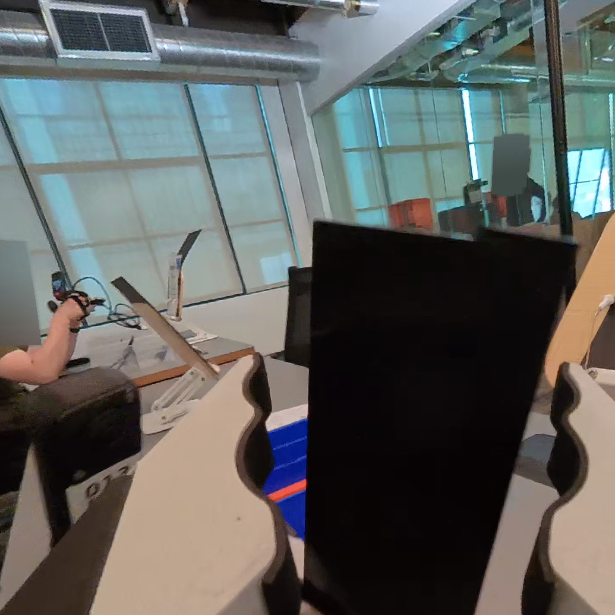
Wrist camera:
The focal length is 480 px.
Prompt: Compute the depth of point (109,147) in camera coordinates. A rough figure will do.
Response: approximately 5.3 m

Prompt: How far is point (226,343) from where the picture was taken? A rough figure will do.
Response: approximately 2.3 m

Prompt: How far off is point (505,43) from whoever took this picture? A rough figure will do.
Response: approximately 5.1 m

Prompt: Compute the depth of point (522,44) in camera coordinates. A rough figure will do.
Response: approximately 5.2 m

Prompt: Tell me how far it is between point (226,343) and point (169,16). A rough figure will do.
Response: approximately 3.8 m

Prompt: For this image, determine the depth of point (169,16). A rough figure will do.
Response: approximately 5.1 m

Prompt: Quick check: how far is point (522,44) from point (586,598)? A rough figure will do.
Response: approximately 6.3 m

